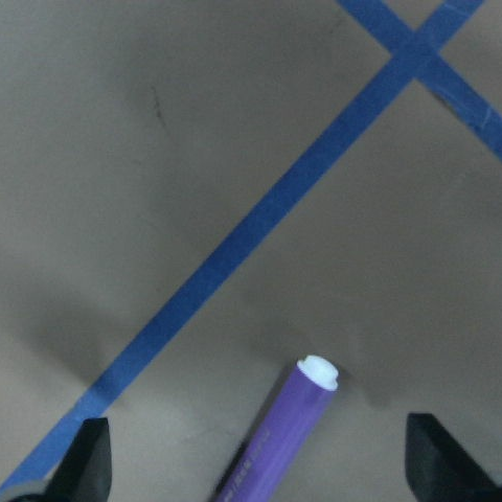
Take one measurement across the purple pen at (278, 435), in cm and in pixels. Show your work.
Physical span ≈ 1.6 cm
Edge pixels: (260, 424), (299, 448)
Apparent span = √((299 − 260)² + (448 − 424)²) = 46 px
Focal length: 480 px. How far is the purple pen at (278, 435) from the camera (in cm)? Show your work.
Depth = focal length × physical span ÷ apparent span = 480 × 1.6 ÷ 46 = 16.7 cm
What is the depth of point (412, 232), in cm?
16.7
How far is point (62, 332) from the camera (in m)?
0.174
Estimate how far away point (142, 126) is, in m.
0.164
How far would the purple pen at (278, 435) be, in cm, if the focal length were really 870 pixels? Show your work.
Depth = focal length × physical span ÷ apparent span = 870 × 1.6 ÷ 46 = 30.3 cm
